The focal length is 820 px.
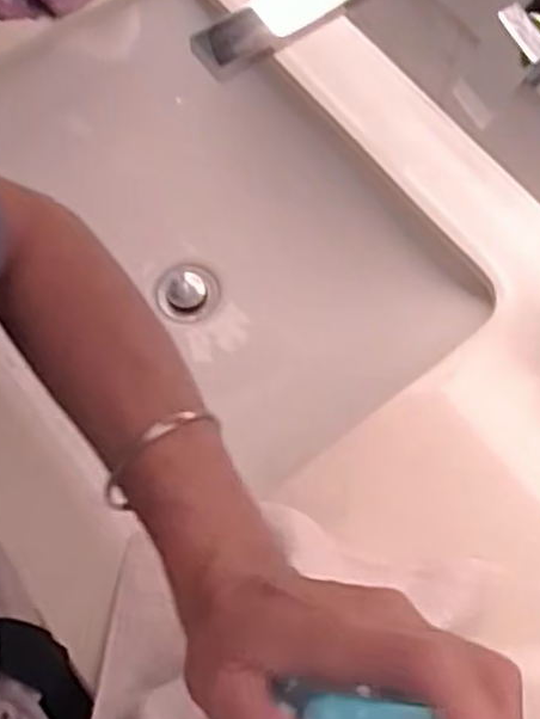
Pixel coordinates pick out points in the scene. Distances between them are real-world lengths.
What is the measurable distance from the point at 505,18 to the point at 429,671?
1.524ft

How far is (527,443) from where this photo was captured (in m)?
0.67

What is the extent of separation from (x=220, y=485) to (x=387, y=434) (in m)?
0.27

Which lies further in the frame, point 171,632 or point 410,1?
point 410,1

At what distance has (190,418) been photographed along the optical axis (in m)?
0.38

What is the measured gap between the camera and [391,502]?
605 mm

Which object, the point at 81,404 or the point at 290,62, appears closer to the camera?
the point at 81,404

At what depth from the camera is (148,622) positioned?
0.55 meters

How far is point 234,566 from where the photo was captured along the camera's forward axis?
332 millimetres

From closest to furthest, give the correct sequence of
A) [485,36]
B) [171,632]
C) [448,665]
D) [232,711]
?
1. [448,665]
2. [232,711]
3. [171,632]
4. [485,36]

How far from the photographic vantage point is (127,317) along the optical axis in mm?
391

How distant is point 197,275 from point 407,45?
0.999ft

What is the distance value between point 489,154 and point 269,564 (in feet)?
1.62

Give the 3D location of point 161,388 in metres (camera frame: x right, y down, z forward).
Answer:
(-0.049, 0.013, 0.382)

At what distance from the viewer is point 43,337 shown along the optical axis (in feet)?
1.27

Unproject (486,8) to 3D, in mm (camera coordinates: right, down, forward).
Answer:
(160, -259, 588)

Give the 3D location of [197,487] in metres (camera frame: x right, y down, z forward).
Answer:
(-0.030, 0.055, 0.356)

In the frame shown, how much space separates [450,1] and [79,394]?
1.421 feet

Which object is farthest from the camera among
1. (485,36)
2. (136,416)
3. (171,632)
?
(485,36)

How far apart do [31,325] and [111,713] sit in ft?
0.91

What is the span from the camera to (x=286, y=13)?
0.65 metres

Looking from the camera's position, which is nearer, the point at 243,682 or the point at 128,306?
the point at 243,682

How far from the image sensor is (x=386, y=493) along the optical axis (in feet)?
1.98
